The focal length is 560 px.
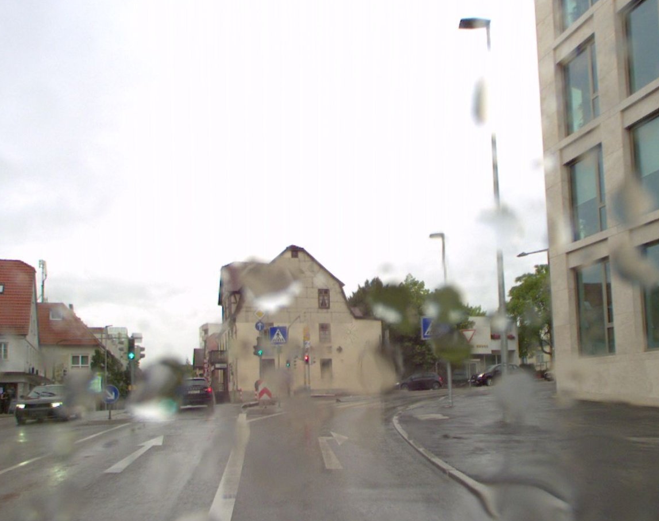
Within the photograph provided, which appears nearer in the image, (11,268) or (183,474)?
(183,474)

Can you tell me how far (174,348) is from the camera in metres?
18.3

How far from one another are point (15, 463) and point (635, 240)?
692 inches

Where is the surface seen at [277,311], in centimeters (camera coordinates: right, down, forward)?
(-450, 451, 4736)

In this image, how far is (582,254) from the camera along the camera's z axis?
19.8 meters

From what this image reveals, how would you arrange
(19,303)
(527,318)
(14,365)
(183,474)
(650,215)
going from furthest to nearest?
(527,318), (19,303), (14,365), (650,215), (183,474)

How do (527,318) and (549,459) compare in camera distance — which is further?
(527,318)

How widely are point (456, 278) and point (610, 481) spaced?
529 inches

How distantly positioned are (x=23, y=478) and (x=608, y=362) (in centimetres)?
1708

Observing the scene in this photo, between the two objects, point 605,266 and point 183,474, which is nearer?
point 183,474

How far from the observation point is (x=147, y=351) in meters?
18.1

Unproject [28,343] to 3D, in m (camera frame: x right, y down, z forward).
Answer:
(-23.45, 6.47, 41.90)

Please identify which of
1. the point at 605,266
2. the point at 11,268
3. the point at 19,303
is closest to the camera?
the point at 605,266

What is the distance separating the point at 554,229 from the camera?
834 inches

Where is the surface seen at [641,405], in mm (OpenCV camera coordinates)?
(8976, 4205, 15938)

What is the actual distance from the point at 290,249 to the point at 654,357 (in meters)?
35.2

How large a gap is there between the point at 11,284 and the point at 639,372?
43.6m

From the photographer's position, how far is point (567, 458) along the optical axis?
8266 mm

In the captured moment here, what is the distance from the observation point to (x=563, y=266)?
20.5m

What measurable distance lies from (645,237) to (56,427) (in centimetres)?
1895

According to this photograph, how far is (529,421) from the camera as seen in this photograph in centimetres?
1323

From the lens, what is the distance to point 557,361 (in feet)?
66.1

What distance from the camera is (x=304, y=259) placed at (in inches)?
1937
